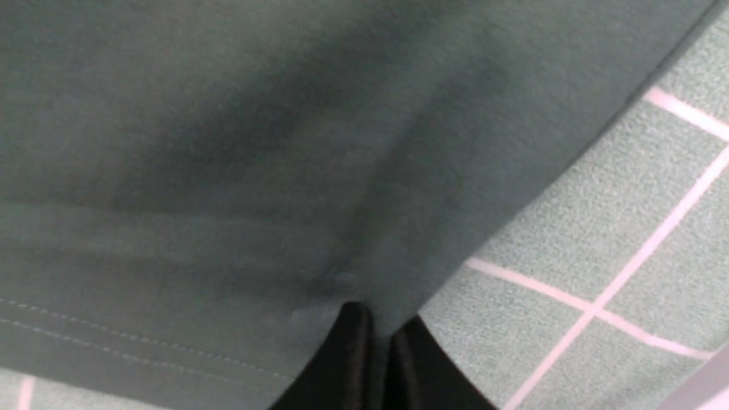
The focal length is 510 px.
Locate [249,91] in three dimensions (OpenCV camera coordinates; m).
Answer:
(-0.022, -0.023, 0.098)

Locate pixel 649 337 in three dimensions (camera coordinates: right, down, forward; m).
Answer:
(0.069, 0.031, 0.126)

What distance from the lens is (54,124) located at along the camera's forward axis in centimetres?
10.0

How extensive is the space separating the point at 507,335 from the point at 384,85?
7.0 cm

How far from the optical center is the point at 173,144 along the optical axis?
10.3 cm

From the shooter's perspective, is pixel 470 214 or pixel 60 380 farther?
pixel 60 380

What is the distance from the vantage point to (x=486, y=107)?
9.8cm

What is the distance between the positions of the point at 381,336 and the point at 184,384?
6.0cm

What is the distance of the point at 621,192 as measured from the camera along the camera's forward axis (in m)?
0.108

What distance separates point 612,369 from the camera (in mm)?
132

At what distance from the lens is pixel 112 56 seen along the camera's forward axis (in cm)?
9.4

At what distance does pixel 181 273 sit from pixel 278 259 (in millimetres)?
22

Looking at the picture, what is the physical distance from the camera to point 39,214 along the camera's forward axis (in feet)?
0.360

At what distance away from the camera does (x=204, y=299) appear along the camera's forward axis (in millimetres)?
120

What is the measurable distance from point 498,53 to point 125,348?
0.109m

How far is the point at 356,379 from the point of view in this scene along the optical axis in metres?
0.082

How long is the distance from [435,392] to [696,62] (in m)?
0.076

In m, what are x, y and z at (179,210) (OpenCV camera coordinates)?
(-0.040, 0.000, 0.110)

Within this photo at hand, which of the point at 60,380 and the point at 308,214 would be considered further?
the point at 60,380

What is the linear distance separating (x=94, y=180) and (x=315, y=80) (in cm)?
5.0

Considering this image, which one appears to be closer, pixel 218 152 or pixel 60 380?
pixel 218 152
